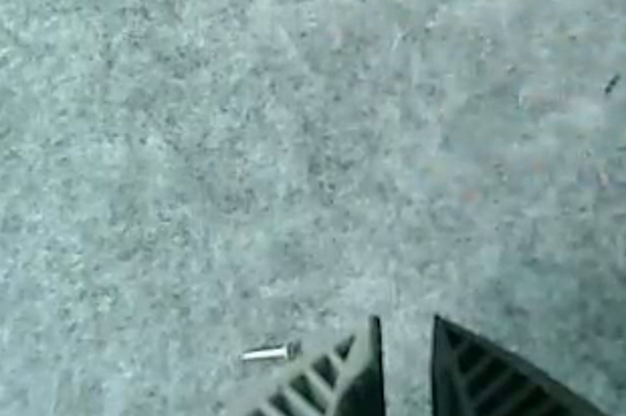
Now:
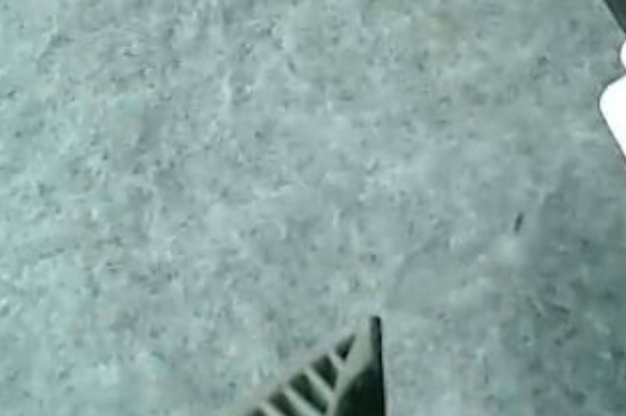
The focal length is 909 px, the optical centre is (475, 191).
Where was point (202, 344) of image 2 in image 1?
[226, 142]
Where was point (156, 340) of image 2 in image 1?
[174, 127]
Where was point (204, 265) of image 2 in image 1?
[241, 59]
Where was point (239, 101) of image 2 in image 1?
out of view
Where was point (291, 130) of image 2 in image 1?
out of view
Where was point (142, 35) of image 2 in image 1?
out of view
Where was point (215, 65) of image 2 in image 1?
out of view
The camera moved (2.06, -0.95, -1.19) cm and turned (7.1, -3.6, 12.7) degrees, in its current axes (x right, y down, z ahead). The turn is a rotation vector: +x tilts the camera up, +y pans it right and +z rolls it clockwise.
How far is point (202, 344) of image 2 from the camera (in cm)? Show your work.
Same point in image 1: (226, 142)
Lens distortion: small
With the camera's turn undone = (226, 142) rotated by (-7.1, 3.6, -12.7) degrees = (293, 303)
Shift in x = 293 - 202 = 91 px
Pixels from centre = 293 - 475 = -182 px
Depth = (focal length * move right - pixels from centre * move ahead) / shift = (909 * 2.06 - (-182) * (-1.19)) / 91 = (1872.54 - 216.58) / 91 = 1655.96 / 91 = 18.2 cm
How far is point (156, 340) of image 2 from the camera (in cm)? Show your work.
Same point in image 1: (174, 127)
Lens distortion: small
With the camera's turn undone = (174, 127) rotated by (-7.1, 3.6, -12.7) degrees = (241, 300)
Shift in x = 241 - 156 = 85 px
Pixels from centre = 241 - 475 = -234 px
Depth = (focal length * move right - pixels from centre * move ahead) / shift = (909 * 2.06 - (-234) * (-1.19)) / 85 = (1872.54 - 278.46) / 85 = 1594.08 / 85 = 18.8 cm
